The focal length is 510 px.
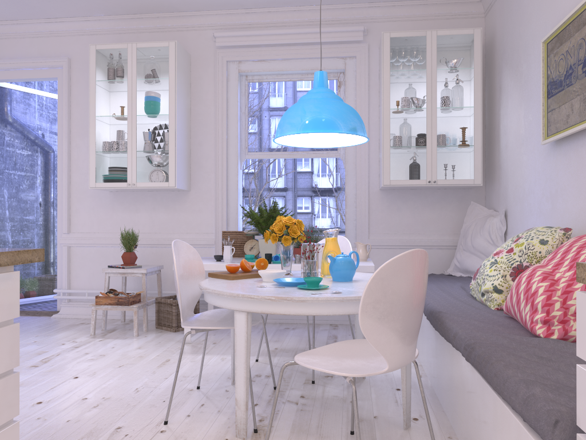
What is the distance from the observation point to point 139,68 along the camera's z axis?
4.54 m

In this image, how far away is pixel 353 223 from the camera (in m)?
4.74

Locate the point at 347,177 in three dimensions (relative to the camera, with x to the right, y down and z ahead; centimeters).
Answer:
(51, -40, 475)

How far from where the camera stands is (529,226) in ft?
11.3

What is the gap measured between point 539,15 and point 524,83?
1.51 feet

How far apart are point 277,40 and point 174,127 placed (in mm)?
1252

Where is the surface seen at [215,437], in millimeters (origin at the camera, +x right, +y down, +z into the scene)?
(-335, 942, 2195)

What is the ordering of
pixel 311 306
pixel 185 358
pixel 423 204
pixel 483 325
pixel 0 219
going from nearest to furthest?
pixel 311 306 → pixel 483 325 → pixel 185 358 → pixel 423 204 → pixel 0 219

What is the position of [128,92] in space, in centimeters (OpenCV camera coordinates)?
(-147, -114, 455)

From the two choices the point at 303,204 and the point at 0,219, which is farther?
the point at 303,204

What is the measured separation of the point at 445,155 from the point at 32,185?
4.50 meters

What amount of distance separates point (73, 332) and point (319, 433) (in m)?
2.85

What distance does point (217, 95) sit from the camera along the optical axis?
4.85 meters

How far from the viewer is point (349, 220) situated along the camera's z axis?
15.6 ft

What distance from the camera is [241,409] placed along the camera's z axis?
2.18 m

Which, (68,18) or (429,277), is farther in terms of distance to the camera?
(68,18)

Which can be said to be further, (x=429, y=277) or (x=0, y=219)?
(x=0, y=219)

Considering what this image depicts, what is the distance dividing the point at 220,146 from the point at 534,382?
3895 mm

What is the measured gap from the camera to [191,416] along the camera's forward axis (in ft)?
8.01

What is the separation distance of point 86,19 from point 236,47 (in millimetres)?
1516

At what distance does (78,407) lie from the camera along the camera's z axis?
8.39ft

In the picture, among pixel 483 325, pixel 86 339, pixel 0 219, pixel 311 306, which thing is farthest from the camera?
pixel 0 219

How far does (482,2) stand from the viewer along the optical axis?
4526mm
